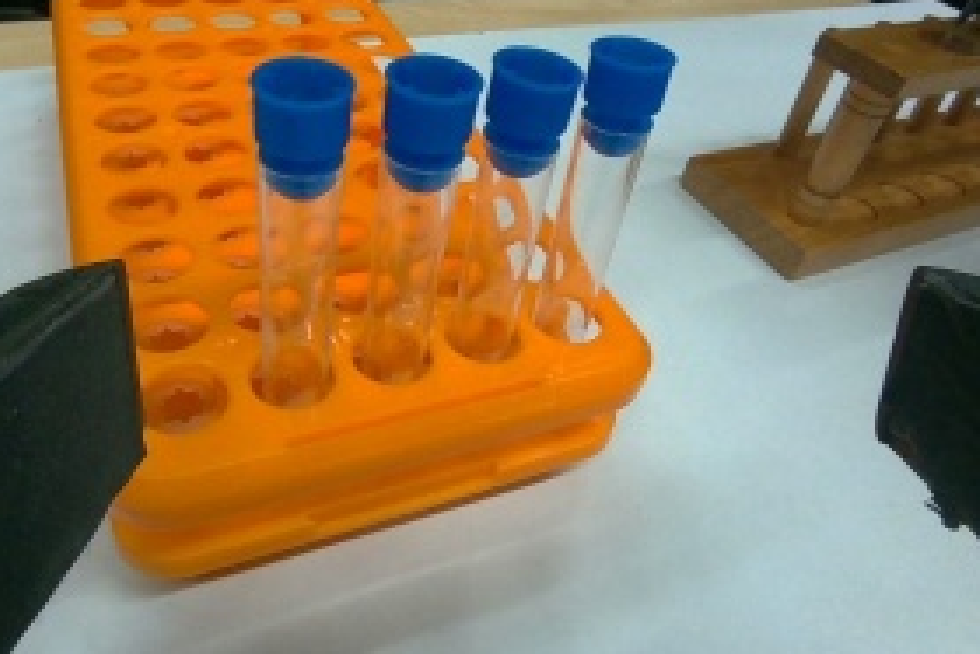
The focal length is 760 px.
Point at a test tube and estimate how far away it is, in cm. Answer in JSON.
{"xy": [299, 85], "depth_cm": 12.2}
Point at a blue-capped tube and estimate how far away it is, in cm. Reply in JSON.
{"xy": [435, 85], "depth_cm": 12.8}
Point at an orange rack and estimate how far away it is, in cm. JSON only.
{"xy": [264, 480], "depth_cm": 14.7}
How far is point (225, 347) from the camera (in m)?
0.164
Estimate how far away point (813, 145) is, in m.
0.336
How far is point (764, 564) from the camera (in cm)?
19.4
